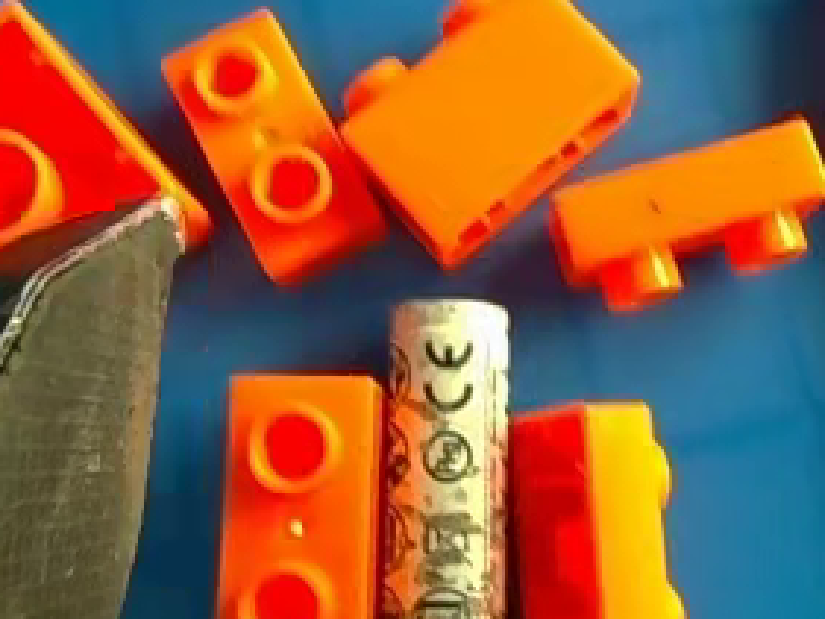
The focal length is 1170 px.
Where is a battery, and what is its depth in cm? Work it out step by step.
Pixel: (447, 526)
Edge pixels: (387, 525), (507, 527)
Span in the image = sqrt((507 - 387)^2 + (527 - 525)^2) = 120 px
Physical span ≈ 1.3 cm
Distance from the camera = focal length * physical span / span in the image = 1170 * 1.3 / 120 = 12.7 cm
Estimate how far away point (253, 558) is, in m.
0.120
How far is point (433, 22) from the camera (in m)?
0.151
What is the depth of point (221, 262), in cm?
14.1
